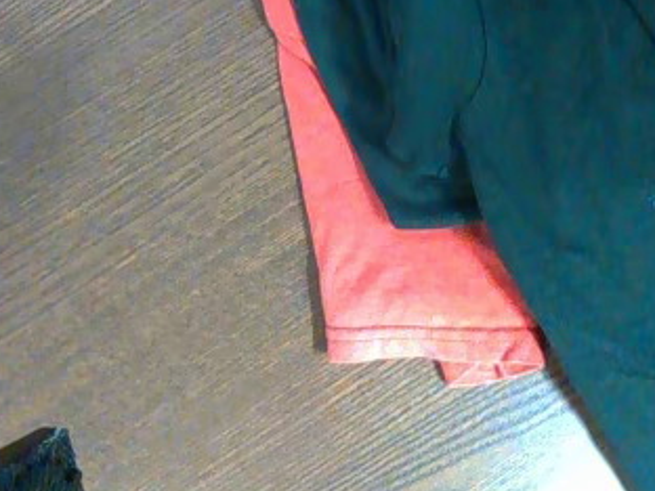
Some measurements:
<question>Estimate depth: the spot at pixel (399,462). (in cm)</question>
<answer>31</answer>
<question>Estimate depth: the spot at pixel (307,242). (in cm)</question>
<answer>31</answer>
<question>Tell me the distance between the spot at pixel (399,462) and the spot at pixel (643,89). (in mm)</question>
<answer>194</answer>
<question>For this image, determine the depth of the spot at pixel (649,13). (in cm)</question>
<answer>28</answer>
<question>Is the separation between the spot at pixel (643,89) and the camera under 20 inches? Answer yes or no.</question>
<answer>yes</answer>
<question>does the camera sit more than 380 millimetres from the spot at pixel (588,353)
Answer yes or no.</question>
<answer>no</answer>
